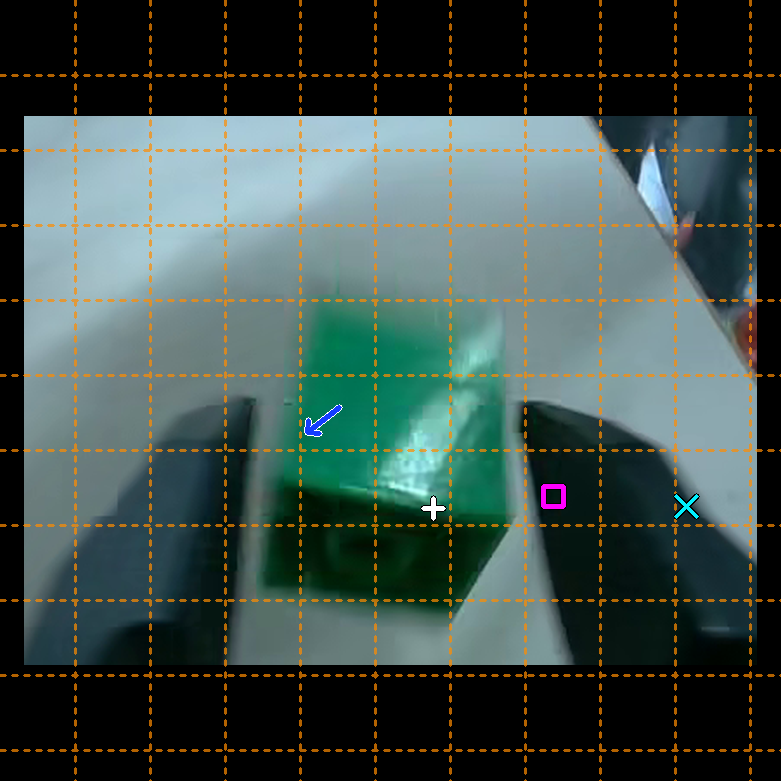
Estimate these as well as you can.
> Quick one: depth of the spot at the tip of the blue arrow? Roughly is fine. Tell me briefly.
Estimated at 10 centimeters.
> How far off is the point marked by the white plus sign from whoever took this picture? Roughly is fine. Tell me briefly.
Roughly 9 centimeters from the viewpoint.
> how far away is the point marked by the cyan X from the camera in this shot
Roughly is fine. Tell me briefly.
8 centimeters or so.
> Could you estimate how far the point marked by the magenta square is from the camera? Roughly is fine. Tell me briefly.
Roughly 10 centimeters from the viewpoint.
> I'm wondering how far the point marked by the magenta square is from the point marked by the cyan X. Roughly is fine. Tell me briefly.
Close to 2 centimeters.
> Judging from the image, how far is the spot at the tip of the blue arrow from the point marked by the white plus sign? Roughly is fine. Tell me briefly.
2 centimeters or so.
